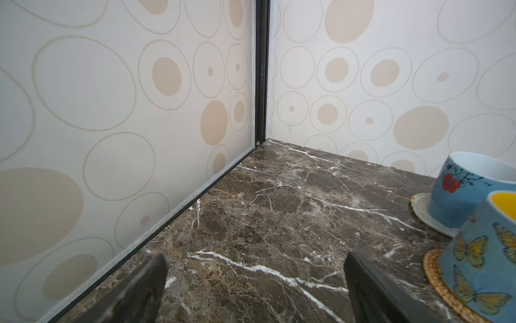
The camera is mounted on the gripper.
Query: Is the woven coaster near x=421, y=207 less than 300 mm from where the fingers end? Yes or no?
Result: no
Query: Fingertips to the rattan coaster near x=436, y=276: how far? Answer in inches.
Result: about 11.8 in
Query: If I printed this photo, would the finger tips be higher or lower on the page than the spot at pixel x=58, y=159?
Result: lower
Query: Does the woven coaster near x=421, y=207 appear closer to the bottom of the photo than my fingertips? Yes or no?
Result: no
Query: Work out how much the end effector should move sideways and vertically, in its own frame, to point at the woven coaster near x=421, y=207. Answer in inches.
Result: right by 12.7 in, down by 5.6 in
